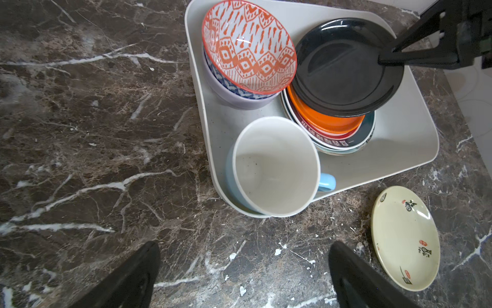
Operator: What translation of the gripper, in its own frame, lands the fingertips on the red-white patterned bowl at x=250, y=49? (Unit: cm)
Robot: 1.2 centimeters right, 10.1 centimeters up, 22.1 centimeters forward
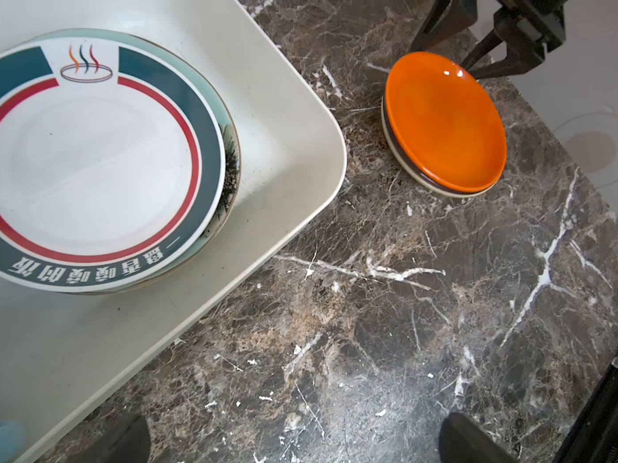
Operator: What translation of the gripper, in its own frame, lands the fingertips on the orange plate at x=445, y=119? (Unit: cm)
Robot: 17.4 centimeters right, 7.3 centimeters up, 30.1 centimeters forward
